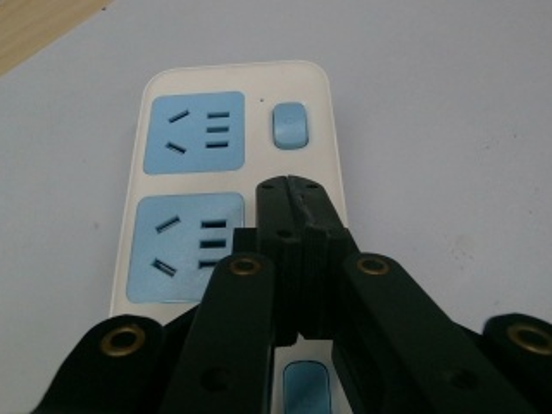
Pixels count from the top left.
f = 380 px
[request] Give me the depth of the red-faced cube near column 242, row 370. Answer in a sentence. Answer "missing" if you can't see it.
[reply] missing
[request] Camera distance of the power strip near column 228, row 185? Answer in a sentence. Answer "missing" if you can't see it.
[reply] From the lens, the power strip near column 228, row 185 is about 12.0 cm away.
